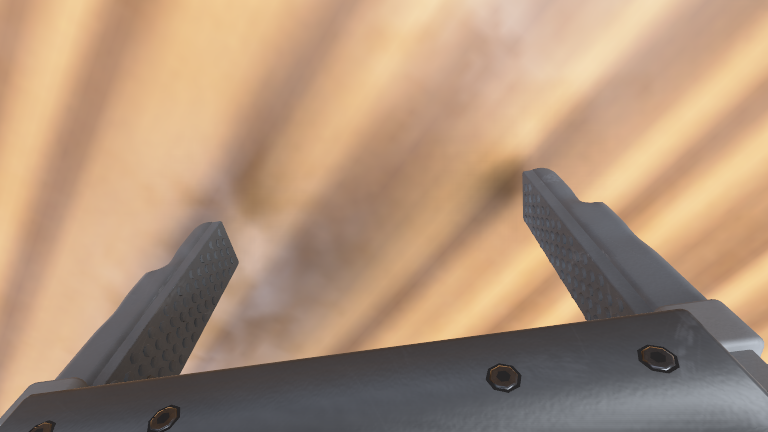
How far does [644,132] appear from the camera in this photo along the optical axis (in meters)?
0.154

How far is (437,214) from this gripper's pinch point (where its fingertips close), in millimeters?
32

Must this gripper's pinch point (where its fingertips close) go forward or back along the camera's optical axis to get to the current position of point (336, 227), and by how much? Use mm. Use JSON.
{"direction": "forward", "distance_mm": 20}

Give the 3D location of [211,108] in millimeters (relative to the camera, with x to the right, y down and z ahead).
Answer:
(-63, -39, 149)

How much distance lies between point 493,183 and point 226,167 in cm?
10.6

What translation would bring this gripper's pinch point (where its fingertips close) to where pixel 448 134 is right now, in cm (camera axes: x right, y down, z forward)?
(2.9, -3.2, 0.1)

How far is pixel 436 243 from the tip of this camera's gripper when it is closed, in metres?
0.038

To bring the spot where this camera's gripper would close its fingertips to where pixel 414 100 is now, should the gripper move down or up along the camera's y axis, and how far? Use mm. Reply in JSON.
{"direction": "up", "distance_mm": 43}

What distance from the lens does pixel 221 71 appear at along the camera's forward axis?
143mm

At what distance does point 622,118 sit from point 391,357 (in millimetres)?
137

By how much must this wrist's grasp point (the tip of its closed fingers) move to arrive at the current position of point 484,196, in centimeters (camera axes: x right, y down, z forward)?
(4.6, -0.9, 1.4)

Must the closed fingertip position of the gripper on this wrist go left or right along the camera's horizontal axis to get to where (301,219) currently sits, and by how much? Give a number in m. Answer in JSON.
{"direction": "left", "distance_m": 0.030}

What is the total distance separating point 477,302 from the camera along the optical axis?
193mm

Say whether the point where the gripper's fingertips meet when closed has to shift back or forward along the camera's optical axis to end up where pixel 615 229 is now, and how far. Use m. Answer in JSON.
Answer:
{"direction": "back", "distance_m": 0.050}

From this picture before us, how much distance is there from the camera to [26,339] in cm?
20.3

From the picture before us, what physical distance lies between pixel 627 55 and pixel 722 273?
0.383 ft

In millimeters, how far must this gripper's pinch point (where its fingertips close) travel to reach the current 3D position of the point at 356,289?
50

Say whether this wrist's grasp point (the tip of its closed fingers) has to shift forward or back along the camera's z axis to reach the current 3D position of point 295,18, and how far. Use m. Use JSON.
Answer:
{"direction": "back", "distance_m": 0.018}

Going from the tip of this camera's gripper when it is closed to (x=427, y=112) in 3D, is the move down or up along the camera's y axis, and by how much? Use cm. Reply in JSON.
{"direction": "up", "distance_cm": 3.9}

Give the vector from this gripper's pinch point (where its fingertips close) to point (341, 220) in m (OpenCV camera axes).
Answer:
(-0.014, 0.001, 0.019)
